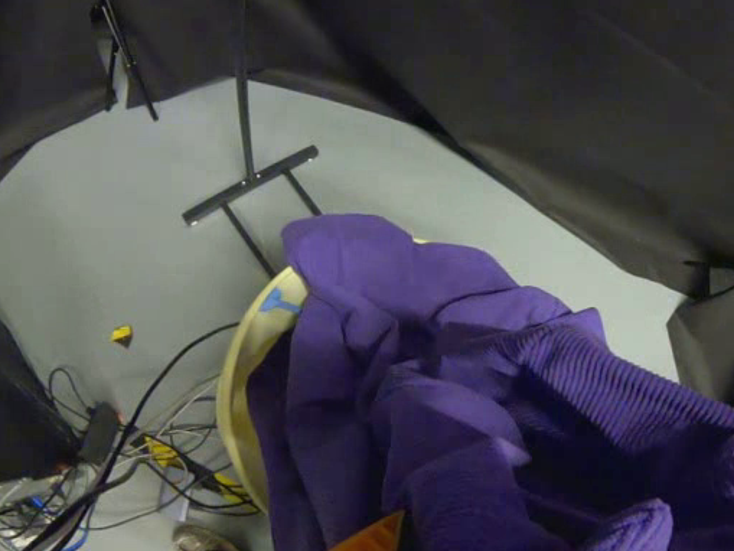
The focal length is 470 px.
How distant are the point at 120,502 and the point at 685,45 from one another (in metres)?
1.066

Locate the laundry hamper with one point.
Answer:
(241,355)

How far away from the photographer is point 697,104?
49.0cm

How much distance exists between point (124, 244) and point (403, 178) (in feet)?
1.645

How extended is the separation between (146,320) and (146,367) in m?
0.081

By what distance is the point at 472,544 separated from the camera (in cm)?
8.8

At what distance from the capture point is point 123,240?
700 millimetres

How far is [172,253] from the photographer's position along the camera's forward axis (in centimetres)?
70.8

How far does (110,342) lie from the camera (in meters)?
0.653

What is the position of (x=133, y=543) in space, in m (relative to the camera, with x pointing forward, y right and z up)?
(0.521, -0.373, -0.438)

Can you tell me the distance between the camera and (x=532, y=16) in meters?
0.512

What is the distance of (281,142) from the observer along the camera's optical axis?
2.536ft

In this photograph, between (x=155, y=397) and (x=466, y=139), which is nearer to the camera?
(x=155, y=397)

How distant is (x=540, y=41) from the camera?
0.543 m

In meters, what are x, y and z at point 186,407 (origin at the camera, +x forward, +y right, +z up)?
(0.609, -0.267, -0.209)

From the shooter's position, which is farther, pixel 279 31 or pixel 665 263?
pixel 665 263

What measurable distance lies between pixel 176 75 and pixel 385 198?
1.624ft

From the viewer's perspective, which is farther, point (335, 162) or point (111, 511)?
point (335, 162)
